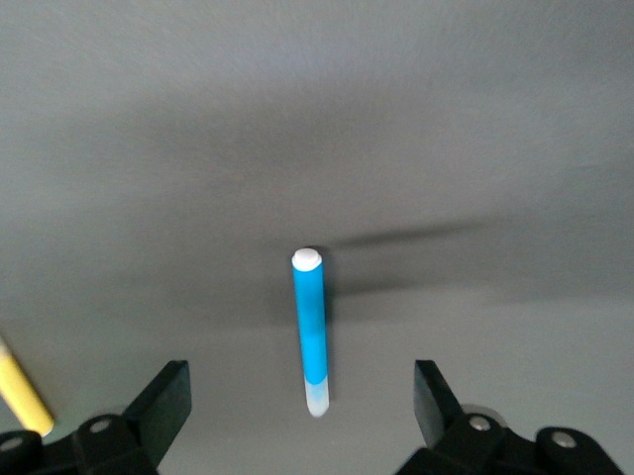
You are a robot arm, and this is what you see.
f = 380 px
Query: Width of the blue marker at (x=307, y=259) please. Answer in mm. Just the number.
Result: 15
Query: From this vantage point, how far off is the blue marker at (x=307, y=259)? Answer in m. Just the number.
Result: 0.192
